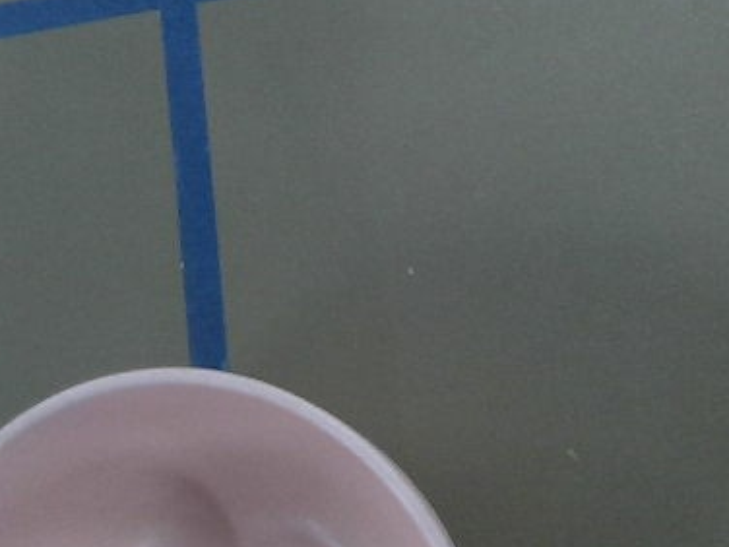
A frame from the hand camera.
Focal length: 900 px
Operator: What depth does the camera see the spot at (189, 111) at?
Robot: 23.5cm.
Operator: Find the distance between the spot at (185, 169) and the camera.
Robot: About 23.4cm.
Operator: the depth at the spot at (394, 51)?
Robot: The spot at (394, 51) sits about 22.7cm away.
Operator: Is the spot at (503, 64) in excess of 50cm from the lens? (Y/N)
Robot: N
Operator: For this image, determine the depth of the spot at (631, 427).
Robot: Around 20.8cm.
